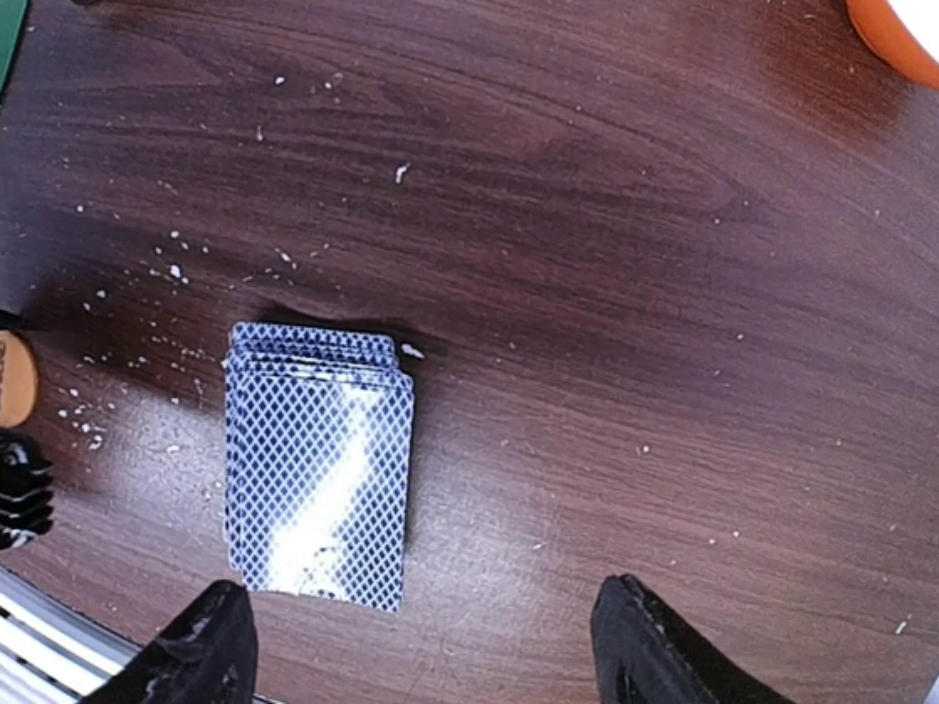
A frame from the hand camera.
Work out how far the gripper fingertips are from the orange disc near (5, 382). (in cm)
~24.9 cm

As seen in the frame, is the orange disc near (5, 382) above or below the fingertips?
above

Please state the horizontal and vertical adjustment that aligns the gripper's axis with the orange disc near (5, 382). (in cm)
20.5 cm left, 4.0 cm down

